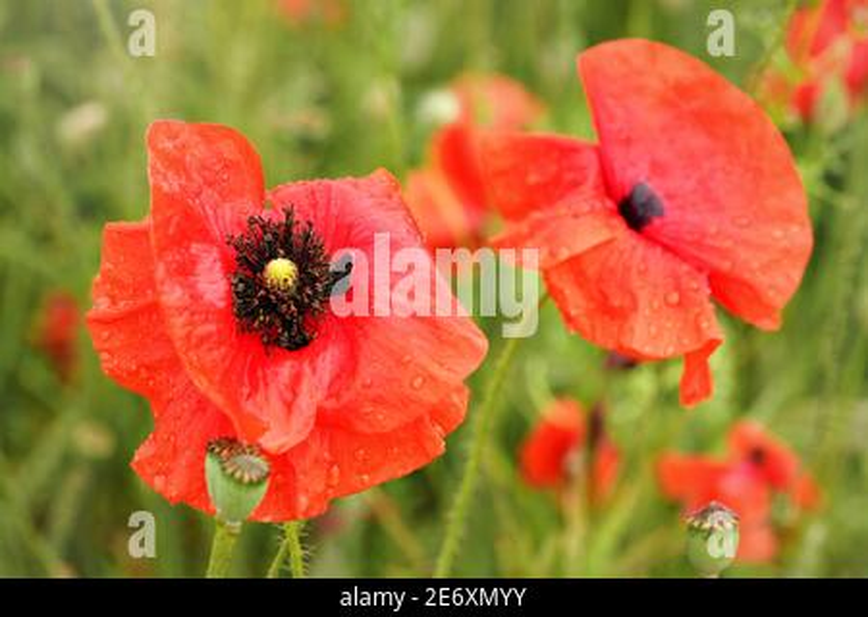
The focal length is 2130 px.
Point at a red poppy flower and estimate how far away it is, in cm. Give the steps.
Pixel: (269, 326)
Edges: (149, 134), (404, 473)
Span in the image = sqrt((404 - 149)^2 + (473 - 134)^2) = 424 px
True span ≈ 7.2 cm
Depth = focal length * true span / span in the image = 2130 * 7.2 / 424 = 36.2 cm
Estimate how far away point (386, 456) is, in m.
0.36
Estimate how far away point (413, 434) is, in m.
0.36
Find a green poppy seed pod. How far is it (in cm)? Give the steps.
Pixel: (236, 479)
Edges: (232, 440), (238, 525)
Span in the image = sqrt((238 - 232)^2 + (525 - 440)^2) = 85 px
True span ≈ 1.4 cm
Depth = focal length * true span / span in the image = 2130 * 1.4 / 85 = 35.1 cm
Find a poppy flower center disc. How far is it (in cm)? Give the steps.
Pixel: (280, 280)
Edges: (284, 211), (284, 348)
Span in the image = 348 - 211 = 137 px
True span ≈ 2.4 cm
Depth = focal length * true span / span in the image = 2130 * 2.4 / 137 = 37.3 cm
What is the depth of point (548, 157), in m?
0.42
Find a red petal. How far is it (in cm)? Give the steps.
Pixel: (203, 286)
Edges: (172, 124), (272, 448)
Span in the image = sqrt((272 - 172)^2 + (448 - 124)^2) = 339 px
True span ≈ 5.7 cm
Depth = focal length * true span / span in the image = 2130 * 5.7 / 339 = 35.8 cm
